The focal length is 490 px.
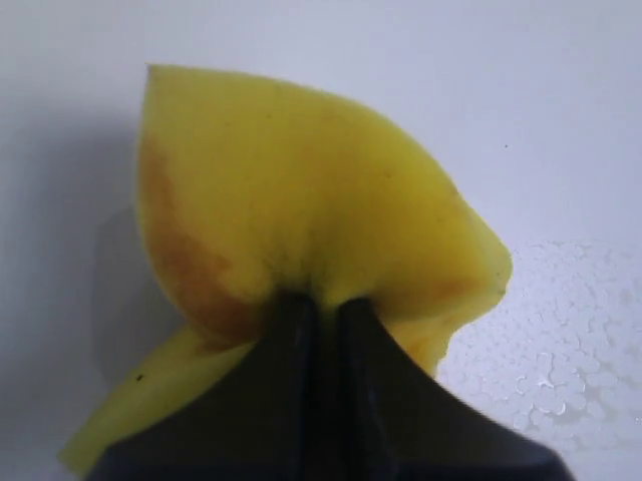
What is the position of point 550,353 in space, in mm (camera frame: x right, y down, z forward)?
(101, 59, 220)

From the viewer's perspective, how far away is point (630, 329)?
237mm

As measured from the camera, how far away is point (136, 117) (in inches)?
7.15

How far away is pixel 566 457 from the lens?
21.1 cm

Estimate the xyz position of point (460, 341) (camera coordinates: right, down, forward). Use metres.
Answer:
(0.058, 0.050, 0.206)

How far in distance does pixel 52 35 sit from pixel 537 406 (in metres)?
0.24

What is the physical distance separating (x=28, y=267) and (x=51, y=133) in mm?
46

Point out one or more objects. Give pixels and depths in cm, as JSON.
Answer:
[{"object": "yellow sponge", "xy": [300, 190], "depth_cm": 13.1}]

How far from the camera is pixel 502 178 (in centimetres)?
23.1

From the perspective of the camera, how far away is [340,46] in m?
0.22

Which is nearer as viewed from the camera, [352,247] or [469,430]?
[469,430]

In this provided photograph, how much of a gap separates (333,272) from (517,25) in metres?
0.20

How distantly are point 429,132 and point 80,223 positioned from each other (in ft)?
0.48

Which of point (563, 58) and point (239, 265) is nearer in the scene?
point (239, 265)

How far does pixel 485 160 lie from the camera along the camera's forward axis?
0.23 m

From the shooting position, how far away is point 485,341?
21.0 cm

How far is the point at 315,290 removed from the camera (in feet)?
0.41

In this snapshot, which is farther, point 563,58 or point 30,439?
point 563,58
